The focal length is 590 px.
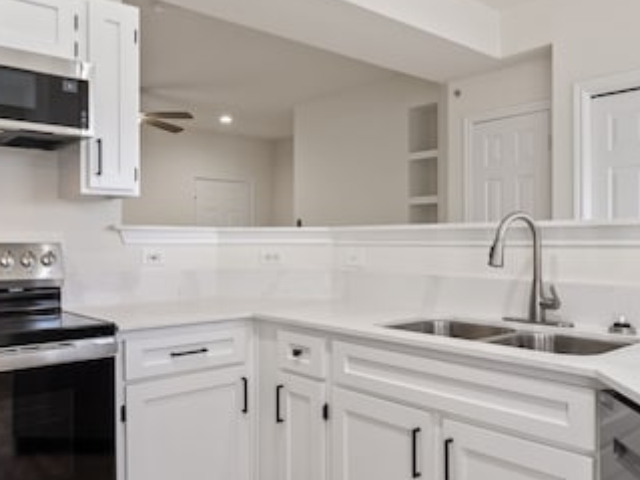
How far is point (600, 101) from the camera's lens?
3.50 m

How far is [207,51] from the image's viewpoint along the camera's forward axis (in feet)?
15.3

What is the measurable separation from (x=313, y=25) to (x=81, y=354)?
85.0 inches

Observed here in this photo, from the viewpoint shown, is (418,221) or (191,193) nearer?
(418,221)

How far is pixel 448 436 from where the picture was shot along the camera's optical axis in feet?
5.44

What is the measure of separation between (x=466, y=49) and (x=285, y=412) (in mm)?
2588

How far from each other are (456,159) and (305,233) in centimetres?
201

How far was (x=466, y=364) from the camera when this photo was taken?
1.61m

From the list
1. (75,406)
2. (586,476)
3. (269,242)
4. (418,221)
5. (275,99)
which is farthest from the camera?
(275,99)

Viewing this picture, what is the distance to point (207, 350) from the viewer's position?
2.27 m

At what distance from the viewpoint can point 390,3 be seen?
320 cm

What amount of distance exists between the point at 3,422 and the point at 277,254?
1.53 meters

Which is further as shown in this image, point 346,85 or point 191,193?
point 191,193

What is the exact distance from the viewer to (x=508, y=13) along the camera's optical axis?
389 cm

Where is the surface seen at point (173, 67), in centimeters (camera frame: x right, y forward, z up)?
(-125, 510, 148)

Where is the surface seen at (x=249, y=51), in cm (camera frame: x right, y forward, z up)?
(-55, 466, 148)

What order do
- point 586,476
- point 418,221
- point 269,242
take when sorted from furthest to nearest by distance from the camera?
point 418,221 > point 269,242 > point 586,476

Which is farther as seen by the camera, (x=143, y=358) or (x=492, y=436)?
(x=143, y=358)

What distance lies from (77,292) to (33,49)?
97 centimetres

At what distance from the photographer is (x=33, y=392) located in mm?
1798

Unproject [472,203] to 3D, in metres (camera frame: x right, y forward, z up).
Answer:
(1.15, 4.47, 0.27)

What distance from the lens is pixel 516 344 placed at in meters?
1.98

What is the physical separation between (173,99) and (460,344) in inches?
207
